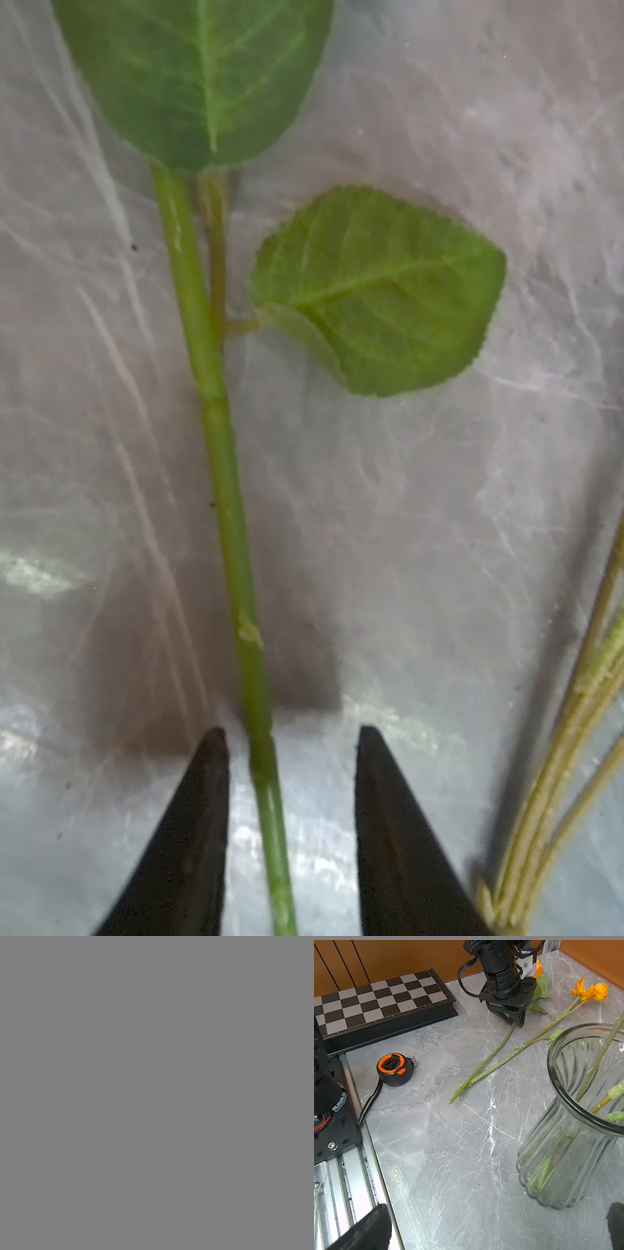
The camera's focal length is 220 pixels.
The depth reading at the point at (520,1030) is 0.50 m.
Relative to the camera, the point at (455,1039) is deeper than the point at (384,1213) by 0.40 m.
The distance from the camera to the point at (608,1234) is 0.27 m.
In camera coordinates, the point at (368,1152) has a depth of 0.37 m.
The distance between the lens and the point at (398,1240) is 0.29 m.
